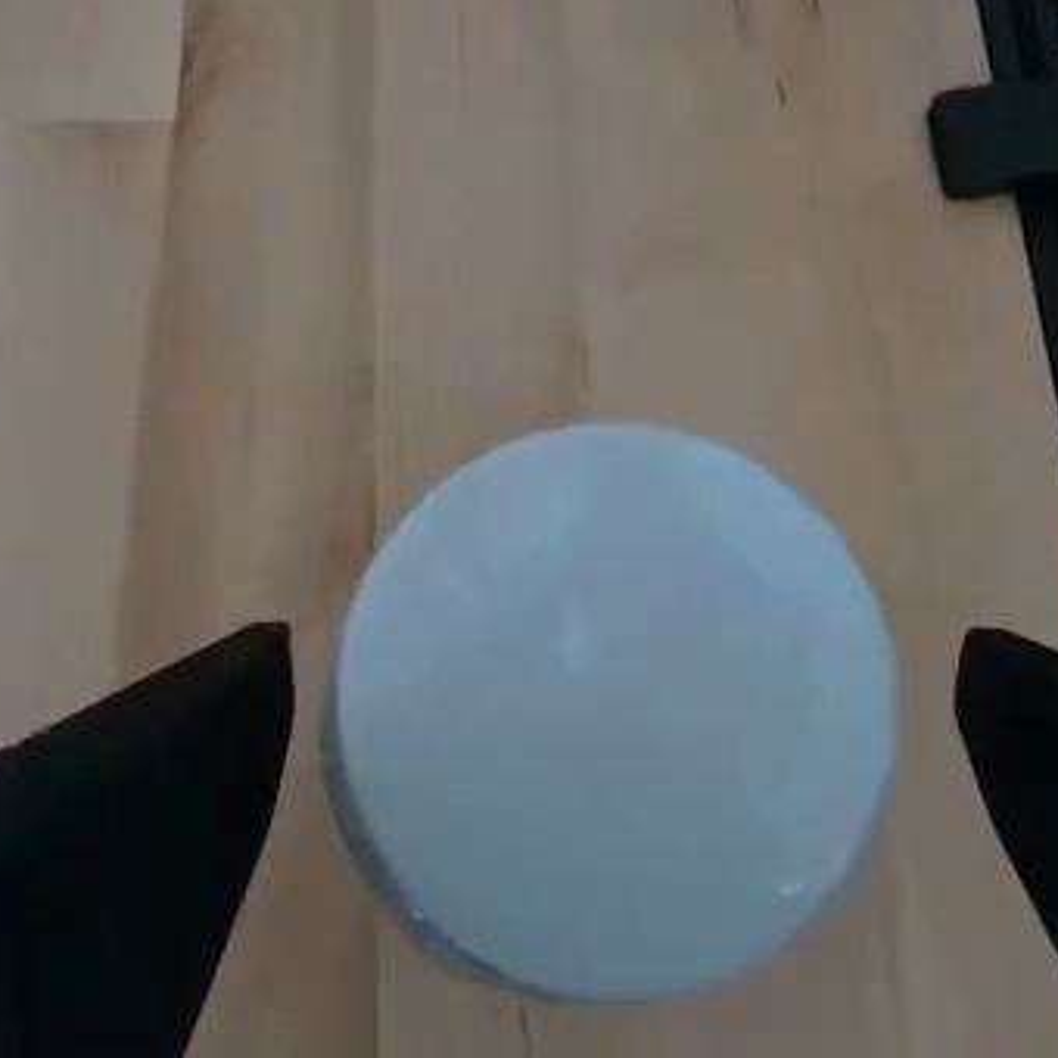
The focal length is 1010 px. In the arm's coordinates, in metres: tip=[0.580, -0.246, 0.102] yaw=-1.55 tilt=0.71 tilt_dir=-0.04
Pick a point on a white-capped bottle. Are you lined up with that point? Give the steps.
White-capped bottle: pixel (614, 704)
Going straight down, the gripper lands at: (648, 682)
Offset right in the picture ≈ -0.006 m
Offset up in the picture ≈ -0.006 m
Picture right, in the arm's axes = (cos(yaw), sin(yaw)) = (cos(-1.55), sin(-1.55)) = (0.021, -1.000)
Picture up, in the arm's axes = (-sin(yaw), cos(yaw)) = (1.000, 0.021)
Move = offset right · picture right + offset up · picture up = -0.006 · (0.021, -1.000) + (-0.006) · (1.000, 0.021) = (-0.006, 0.006) m
Goal = tip + move = (0.580, -0.246) + (-0.006, 0.006) = (0.574, -0.240) m
Distance to move = √((-0.006)² + 0.006²) = 0.008 m
Lined up (within 0.02 m)? 0.008 < 0.02, so yes
